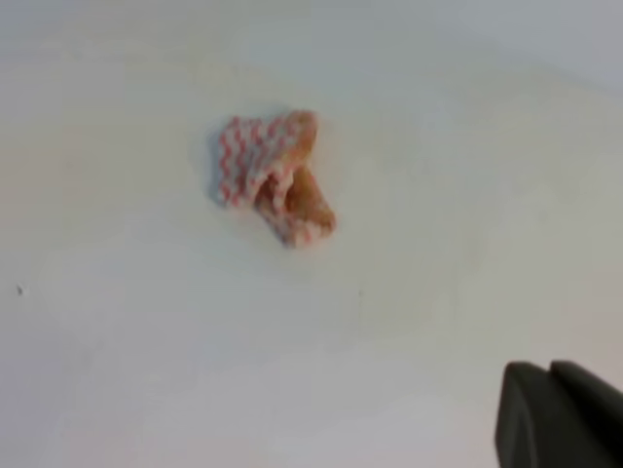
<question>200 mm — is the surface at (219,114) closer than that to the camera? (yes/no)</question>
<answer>no</answer>
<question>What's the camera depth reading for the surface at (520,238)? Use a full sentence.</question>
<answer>The surface at (520,238) is at a depth of 439 mm.</answer>
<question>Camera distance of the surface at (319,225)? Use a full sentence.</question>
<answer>The surface at (319,225) sits 421 mm from the camera.</answer>
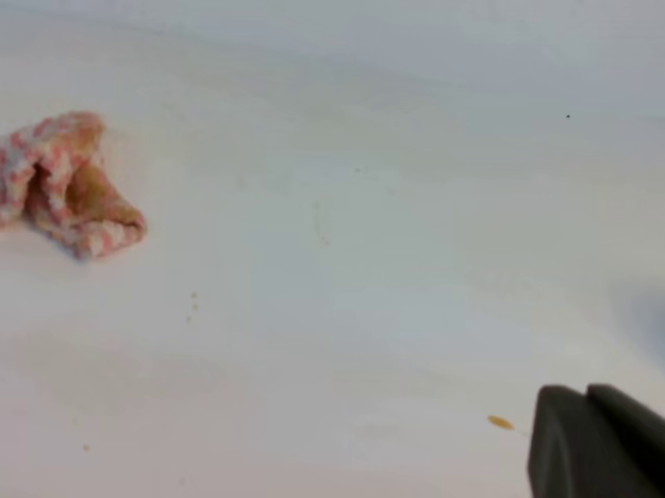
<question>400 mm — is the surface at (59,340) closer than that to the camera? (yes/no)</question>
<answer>yes</answer>
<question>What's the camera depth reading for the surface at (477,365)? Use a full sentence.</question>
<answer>The surface at (477,365) is at a depth of 304 mm.</answer>
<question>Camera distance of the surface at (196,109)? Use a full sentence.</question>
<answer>The surface at (196,109) sits 451 mm from the camera.</answer>
